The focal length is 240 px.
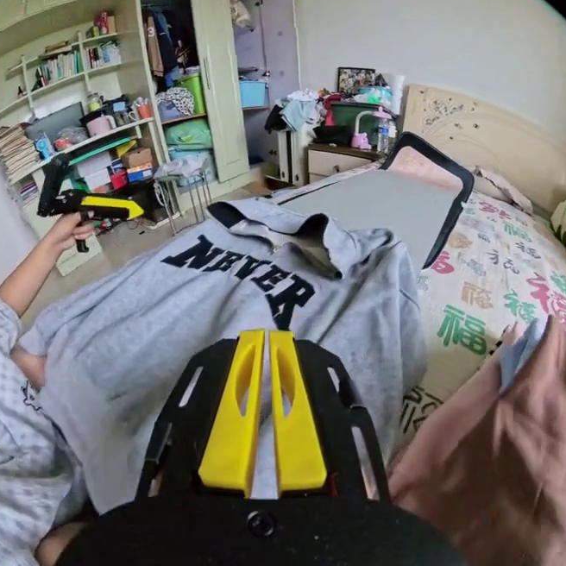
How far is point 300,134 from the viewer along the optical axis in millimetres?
1805

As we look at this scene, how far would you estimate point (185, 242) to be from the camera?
52.4 cm

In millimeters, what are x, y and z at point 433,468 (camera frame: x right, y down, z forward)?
(145, 159, 155)

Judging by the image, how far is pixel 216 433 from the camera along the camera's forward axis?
6.1 cm

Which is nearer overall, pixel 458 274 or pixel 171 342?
pixel 171 342

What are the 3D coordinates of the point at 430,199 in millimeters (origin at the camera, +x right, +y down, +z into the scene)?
(600, -364, 891)

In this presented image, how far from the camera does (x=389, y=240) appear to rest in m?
0.485

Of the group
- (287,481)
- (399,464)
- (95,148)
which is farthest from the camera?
(95,148)

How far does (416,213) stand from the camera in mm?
741

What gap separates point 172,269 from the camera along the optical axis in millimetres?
474

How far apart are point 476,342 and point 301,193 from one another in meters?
0.742

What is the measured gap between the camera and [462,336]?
34.1 cm

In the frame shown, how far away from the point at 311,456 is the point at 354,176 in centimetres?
123.4

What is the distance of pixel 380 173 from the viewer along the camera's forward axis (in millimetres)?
1188

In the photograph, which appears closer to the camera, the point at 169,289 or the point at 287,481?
the point at 287,481

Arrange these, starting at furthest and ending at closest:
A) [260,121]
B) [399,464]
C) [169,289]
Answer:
[260,121] > [169,289] > [399,464]

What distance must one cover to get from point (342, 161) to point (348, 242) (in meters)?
1.452

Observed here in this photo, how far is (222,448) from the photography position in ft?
0.186

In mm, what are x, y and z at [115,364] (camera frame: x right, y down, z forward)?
(-250, 110, 294)

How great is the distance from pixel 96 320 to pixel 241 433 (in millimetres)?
450

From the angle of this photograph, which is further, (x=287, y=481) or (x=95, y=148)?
(x=95, y=148)

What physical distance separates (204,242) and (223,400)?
509mm

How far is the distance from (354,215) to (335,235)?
271 millimetres
